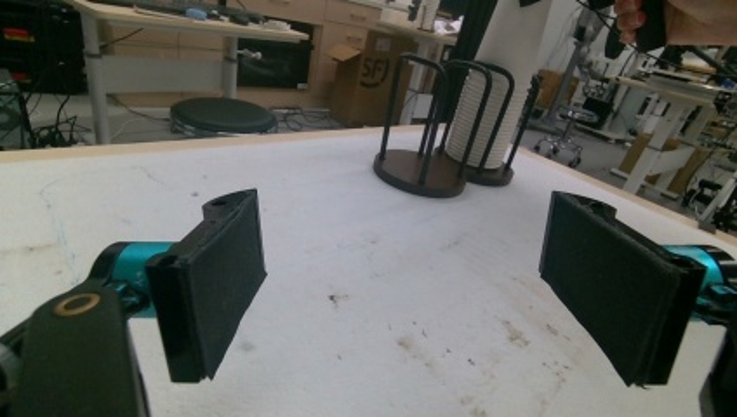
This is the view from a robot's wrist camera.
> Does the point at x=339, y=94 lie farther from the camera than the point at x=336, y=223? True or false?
true
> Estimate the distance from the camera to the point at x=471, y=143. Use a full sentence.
Along the camera's viewing axis, the point at x=471, y=143 is 0.42 m out.
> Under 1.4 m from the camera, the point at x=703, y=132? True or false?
false
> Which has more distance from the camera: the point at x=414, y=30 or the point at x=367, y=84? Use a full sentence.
Between the point at x=367, y=84 and the point at x=414, y=30, the greater distance from the camera belongs to the point at x=367, y=84.
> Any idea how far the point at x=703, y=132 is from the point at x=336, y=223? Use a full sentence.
The distance of the point at x=703, y=132 from the point at x=336, y=223 is about 3.99 m.
